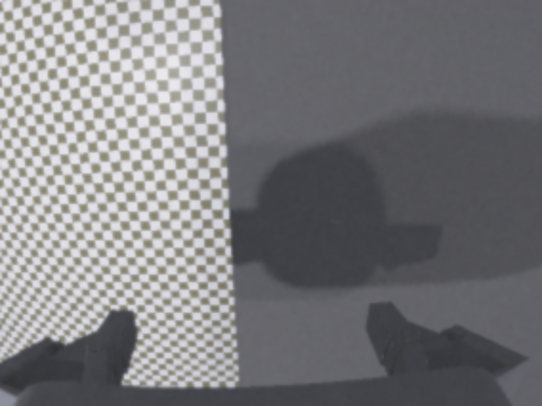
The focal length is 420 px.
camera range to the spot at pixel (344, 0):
118 mm
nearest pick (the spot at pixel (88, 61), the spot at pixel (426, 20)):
the spot at pixel (426, 20)
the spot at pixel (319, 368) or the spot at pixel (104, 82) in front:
the spot at pixel (319, 368)
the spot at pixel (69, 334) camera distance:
1197 mm
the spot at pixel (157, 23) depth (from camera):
856 mm
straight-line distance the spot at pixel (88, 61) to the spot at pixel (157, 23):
188 mm
